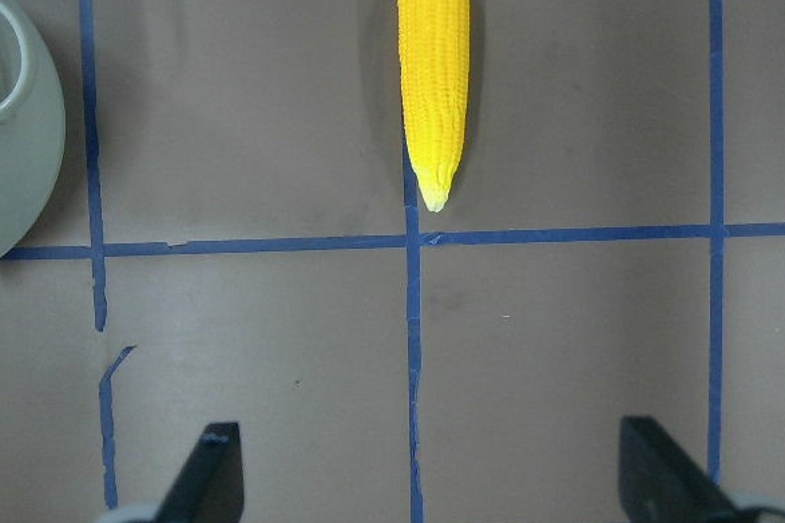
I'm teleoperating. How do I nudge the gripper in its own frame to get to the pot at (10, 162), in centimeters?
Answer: 24.3 to the left, 6.4 up and 22.8 forward
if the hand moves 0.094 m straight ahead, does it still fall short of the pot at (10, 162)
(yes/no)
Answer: Yes
